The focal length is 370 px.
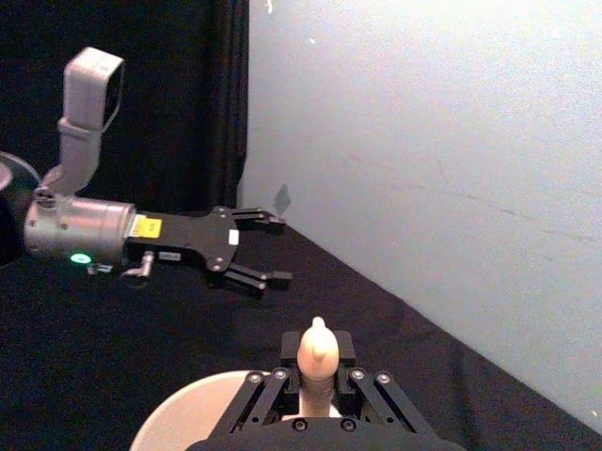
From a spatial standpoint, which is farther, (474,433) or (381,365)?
(381,365)

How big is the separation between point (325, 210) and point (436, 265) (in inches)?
10.09

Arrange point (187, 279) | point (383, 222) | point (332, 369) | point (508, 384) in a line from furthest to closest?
point (383, 222)
point (187, 279)
point (508, 384)
point (332, 369)

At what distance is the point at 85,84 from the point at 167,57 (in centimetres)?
72.4

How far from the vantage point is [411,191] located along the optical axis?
0.527 m

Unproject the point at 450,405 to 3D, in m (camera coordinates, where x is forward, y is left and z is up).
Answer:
(0.359, -0.148, -0.176)

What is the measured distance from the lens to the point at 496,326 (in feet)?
1.426

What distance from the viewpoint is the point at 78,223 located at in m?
0.304

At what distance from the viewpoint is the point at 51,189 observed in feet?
0.938

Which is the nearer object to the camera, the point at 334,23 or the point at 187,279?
the point at 187,279

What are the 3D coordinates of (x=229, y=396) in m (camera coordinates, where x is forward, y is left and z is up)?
(0.268, 0.051, -0.124)

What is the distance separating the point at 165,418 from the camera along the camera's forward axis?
233mm

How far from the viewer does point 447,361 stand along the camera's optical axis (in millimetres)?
422

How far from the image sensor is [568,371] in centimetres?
37.4

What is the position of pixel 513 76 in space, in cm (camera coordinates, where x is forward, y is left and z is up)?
(39.8, -23.2, 16.2)

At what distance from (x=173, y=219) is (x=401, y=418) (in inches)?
11.21

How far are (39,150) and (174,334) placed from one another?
0.647 metres

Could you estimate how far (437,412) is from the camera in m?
0.349

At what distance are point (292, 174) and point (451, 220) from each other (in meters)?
0.394

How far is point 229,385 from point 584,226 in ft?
1.170

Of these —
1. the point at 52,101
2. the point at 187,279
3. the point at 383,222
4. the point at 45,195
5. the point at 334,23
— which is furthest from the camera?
the point at 52,101

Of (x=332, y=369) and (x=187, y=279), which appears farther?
(x=187, y=279)

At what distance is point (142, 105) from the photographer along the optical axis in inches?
34.09
